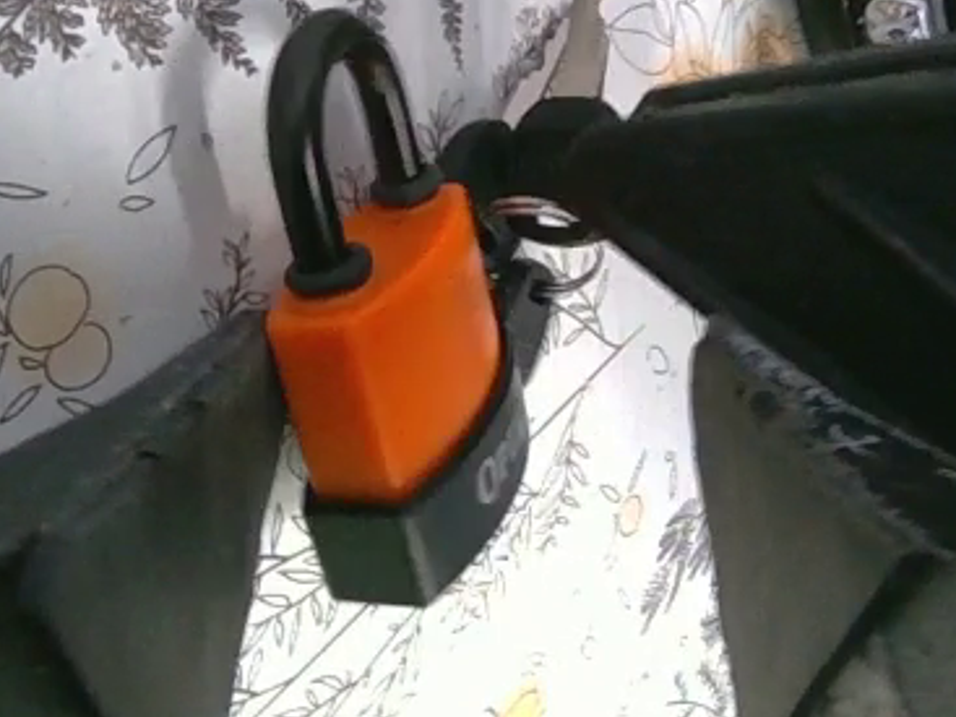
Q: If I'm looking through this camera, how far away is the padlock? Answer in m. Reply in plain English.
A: It's roughly 0.133 m from the lens.
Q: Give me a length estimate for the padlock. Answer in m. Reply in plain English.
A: close to 0.075 m
